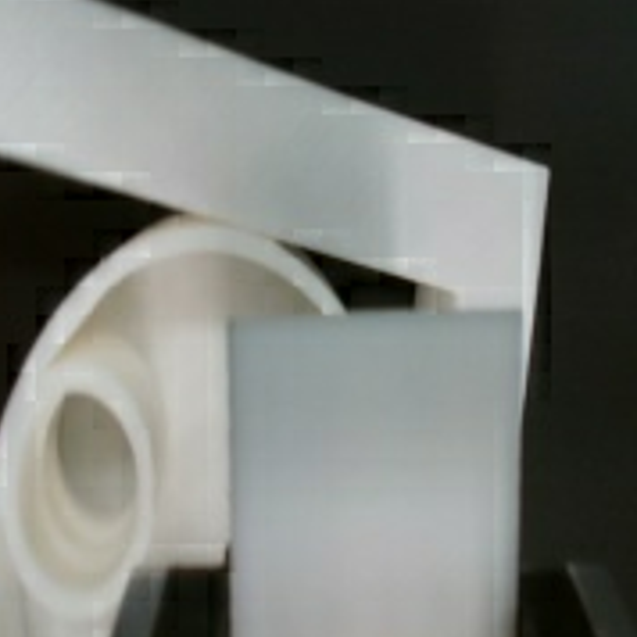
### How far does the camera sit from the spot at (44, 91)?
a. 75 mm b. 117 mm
b

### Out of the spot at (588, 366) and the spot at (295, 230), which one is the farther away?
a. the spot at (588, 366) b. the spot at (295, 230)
a

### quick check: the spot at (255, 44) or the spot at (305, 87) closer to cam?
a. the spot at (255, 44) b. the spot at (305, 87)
b

